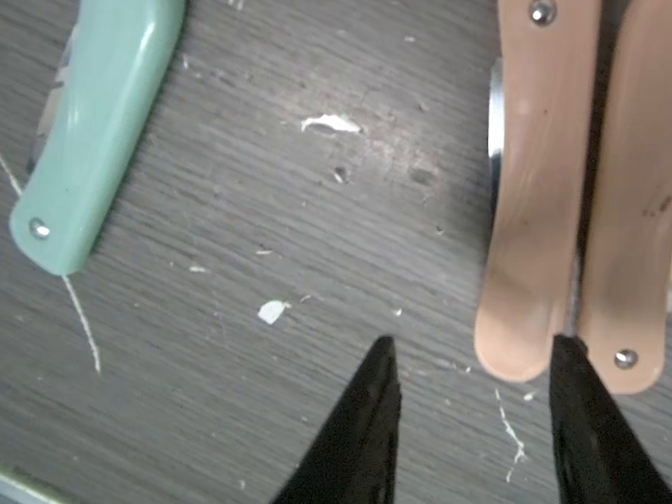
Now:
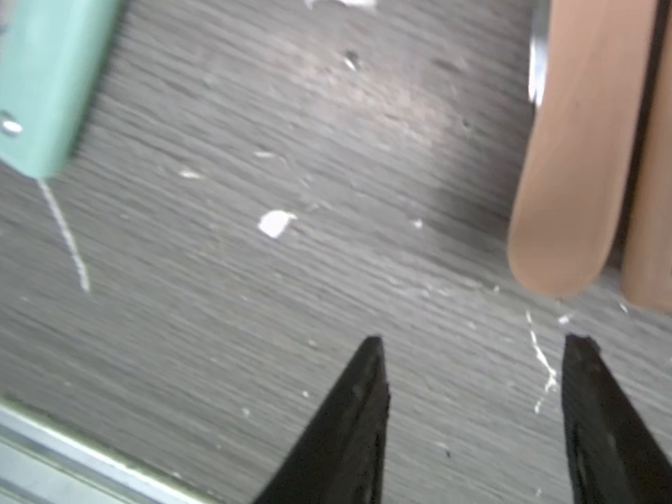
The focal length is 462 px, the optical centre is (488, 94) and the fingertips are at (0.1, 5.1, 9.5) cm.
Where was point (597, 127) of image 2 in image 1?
[544, 239]
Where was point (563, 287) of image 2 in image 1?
[525, 370]
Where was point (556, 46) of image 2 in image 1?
[507, 175]
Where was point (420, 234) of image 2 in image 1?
[400, 322]
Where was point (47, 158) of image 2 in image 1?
[71, 258]
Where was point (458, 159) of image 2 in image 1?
[432, 258]
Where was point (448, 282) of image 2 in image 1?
[425, 363]
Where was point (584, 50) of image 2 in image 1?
[529, 179]
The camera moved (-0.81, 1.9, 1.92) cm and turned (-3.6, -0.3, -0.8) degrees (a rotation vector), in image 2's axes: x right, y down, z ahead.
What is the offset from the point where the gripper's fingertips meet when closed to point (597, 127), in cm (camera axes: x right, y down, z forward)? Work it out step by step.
Same point in image 1: (544, 239)
Lens distortion: small, but non-square pixels can throw off triangulation
Estimated depth ≈ 9.2 cm
Right of the camera = (x − centre x) × depth ÷ focal length = (597 − 488) × 9.2 ÷ 462 = 2.2 cm
Down from the camera = (y − centre y) × depth ÷ focal length = (127 − 94) × 9.2 ÷ 462 = 0.7 cm
From the fingertips = (right, down, depth) − fingertips = (2.2, 0.7, 9.2) − (0.1, 5.1, 9.5) = (2.1, -4.4, -0.3) cm
Between the fingers? no
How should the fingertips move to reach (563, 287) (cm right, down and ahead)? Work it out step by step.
Same point in image 1: (525, 370)
Lens distortion: small, but non-square pixels can throw off triangulation
Estimated depth ≈ 10.4 cm
Right of the camera ≈ 1.7 cm
Down from the camera ≈ 4.0 cm
From the fingertips = (right, down, depth) − fingertips = (1.7, 4.0, 10.4) − (0.1, 5.1, 9.5) = (1.6, -1.1, 0.9) cm
Between the fingers? maybe
